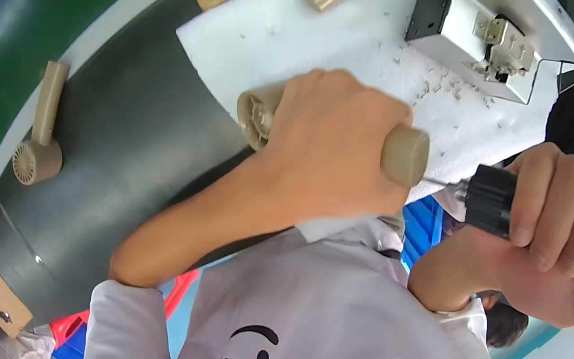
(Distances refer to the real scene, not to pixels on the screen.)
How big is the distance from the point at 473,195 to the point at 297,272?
212 millimetres

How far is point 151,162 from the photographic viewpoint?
28.2 centimetres

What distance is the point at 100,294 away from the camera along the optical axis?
0.671 ft

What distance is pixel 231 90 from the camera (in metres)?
0.256

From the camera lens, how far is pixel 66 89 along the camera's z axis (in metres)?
0.250

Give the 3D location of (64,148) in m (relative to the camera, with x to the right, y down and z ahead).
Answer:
(-0.292, -0.047, 0.276)

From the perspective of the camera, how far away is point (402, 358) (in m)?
0.190

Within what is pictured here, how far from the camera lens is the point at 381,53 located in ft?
0.801

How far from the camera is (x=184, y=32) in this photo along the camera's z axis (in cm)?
23.4

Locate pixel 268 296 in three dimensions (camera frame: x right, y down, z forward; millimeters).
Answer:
(-17, 115, 254)

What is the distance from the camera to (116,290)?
0.683 feet

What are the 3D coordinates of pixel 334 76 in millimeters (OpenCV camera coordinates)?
(26, -56, 141)

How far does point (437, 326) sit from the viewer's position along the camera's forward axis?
241mm
